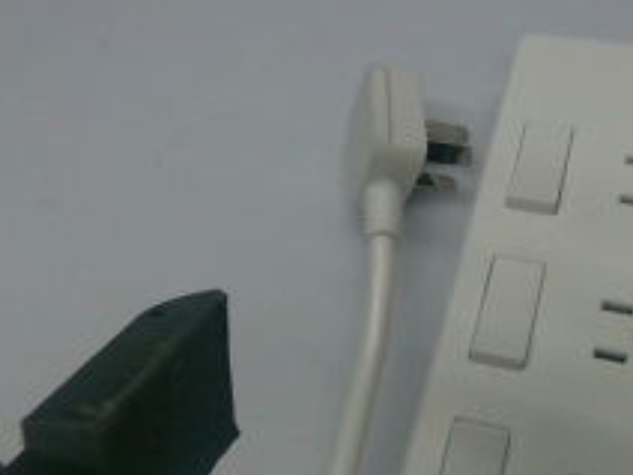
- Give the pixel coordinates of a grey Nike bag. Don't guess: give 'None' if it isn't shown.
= None
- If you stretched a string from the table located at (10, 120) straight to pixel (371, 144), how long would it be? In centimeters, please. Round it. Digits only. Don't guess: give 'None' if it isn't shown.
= 16
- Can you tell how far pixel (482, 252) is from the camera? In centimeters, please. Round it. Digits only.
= 17
